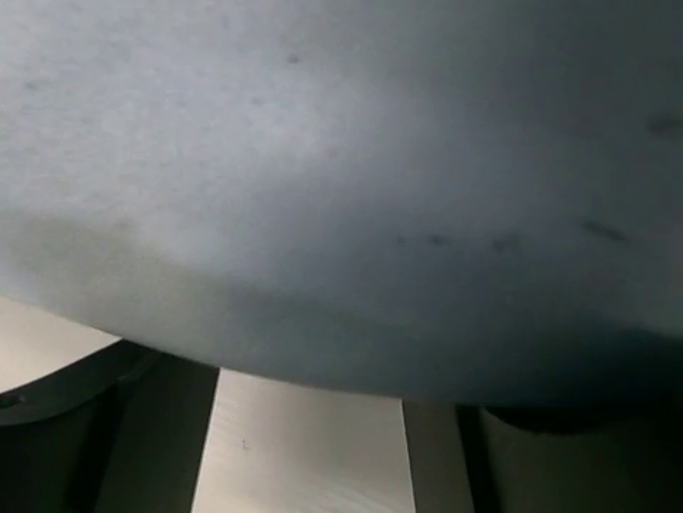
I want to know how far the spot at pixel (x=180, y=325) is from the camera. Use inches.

3.3 in

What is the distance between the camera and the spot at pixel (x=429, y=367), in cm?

7.7 cm

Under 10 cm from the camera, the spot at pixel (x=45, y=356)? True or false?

false

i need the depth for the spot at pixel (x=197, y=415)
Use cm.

12.1 cm

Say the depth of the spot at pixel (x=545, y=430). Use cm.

6.3 cm

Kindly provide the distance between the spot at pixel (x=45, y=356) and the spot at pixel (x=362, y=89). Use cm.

19.0 cm

